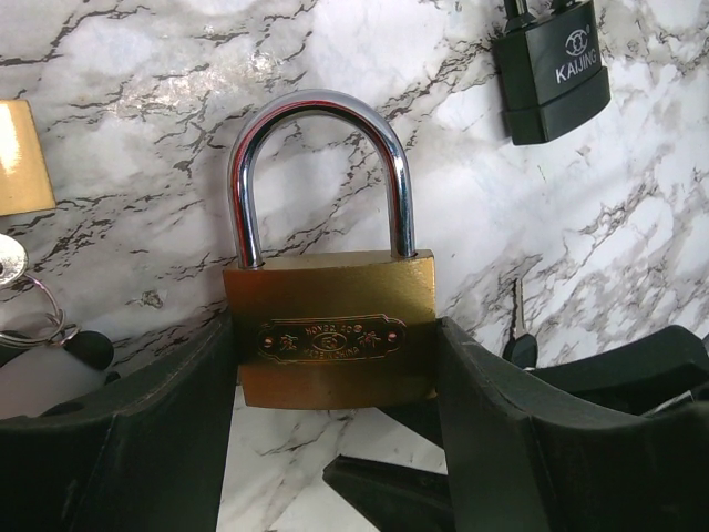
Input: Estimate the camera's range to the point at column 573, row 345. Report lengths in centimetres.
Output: 29.8 cm
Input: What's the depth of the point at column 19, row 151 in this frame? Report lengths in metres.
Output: 0.101 m
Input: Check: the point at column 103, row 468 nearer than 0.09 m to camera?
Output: yes
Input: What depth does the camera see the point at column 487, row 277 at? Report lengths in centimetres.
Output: 22.9 cm
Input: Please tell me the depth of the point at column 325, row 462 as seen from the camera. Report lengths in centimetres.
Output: 19.3 cm
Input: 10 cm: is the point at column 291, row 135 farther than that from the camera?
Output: yes
